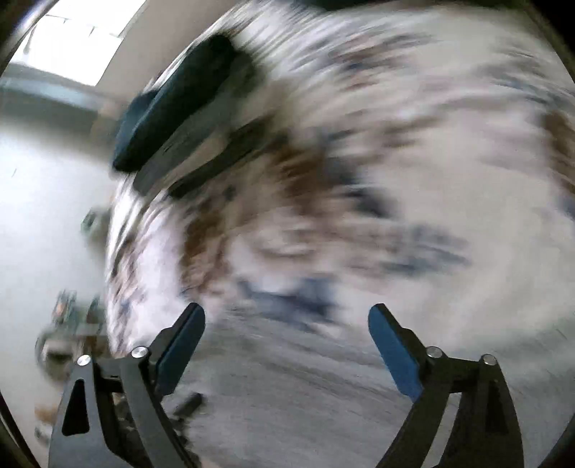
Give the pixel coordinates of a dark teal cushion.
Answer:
[172, 104]

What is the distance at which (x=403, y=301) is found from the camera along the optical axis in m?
0.112

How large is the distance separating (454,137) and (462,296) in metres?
0.102

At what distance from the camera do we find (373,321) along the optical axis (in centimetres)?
9.5

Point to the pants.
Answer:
[306,377]

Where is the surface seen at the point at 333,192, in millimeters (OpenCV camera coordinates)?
(35, -38, 150)

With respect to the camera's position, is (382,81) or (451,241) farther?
(382,81)

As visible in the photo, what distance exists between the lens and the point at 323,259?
0.147 meters

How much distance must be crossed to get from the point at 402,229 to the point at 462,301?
0.057 metres

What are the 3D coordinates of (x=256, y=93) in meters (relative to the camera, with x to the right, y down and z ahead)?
(-0.031, -0.182, 0.217)

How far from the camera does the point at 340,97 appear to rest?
0.156m

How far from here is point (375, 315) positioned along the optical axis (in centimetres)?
9.4

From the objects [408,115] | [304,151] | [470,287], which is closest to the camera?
[470,287]

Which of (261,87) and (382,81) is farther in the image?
(261,87)

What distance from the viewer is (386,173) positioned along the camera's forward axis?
0.418 ft

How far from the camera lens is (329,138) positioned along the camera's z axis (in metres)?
0.157

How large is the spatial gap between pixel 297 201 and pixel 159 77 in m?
0.817

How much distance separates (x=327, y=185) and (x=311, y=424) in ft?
0.604

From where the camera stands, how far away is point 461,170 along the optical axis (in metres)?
0.097

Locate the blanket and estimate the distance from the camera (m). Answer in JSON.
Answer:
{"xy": [395, 162], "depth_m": 0.124}
